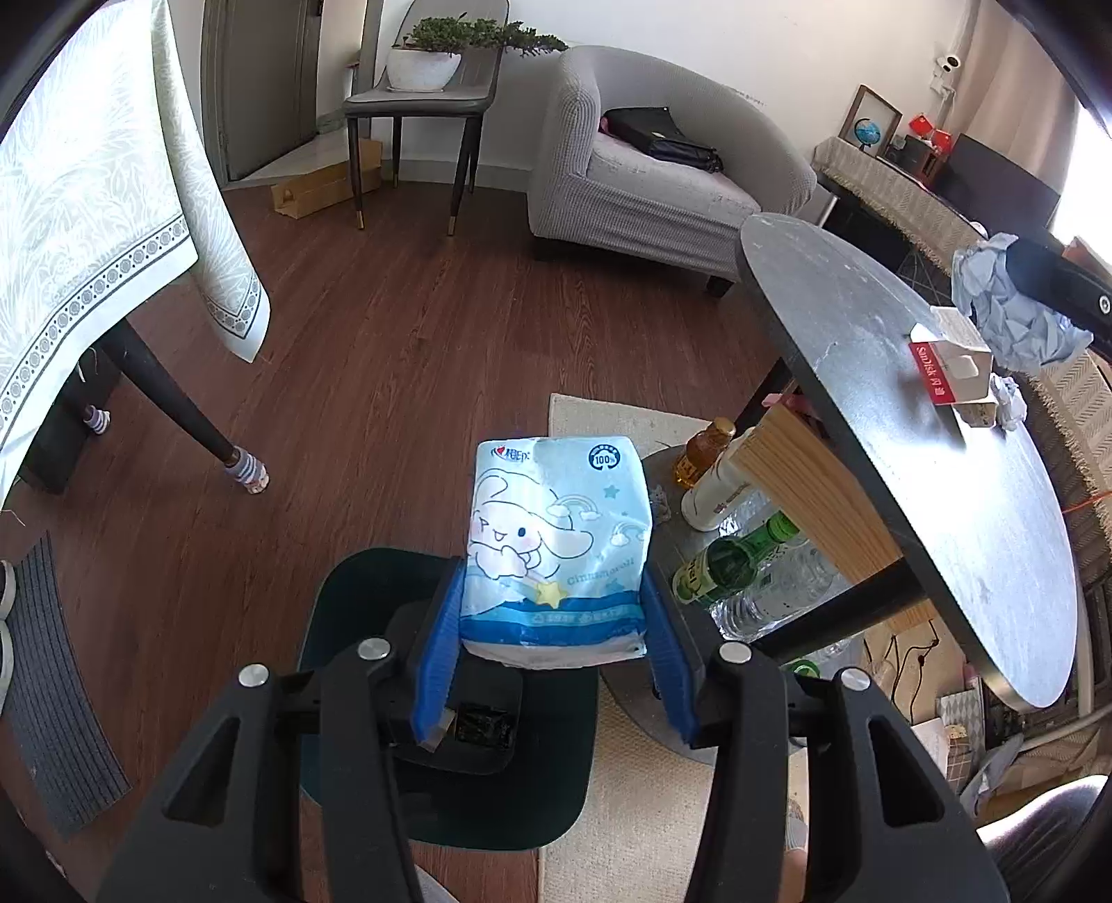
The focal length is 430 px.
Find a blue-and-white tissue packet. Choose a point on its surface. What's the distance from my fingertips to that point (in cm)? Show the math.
Where the fingertips would meet: pixel (551, 571), depth ≈ 13.1 cm
Blue-and-white tissue packet: pixel (561, 522), depth ≈ 12.7 cm
Ahead = object depth - fingertip depth = 12.7 - 13.1 = -0.4 cm
Right of the fingertips ≈ 0.3 cm
Down from the fingertips ≈ -1.6 cm
Distance = √(ahead² + right² + down²) = √((-0.4)² + 0.3² + (-1.6)²) = 1.7 cm
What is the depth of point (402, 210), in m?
1.206
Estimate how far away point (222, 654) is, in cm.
43.5
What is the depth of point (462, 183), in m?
1.011
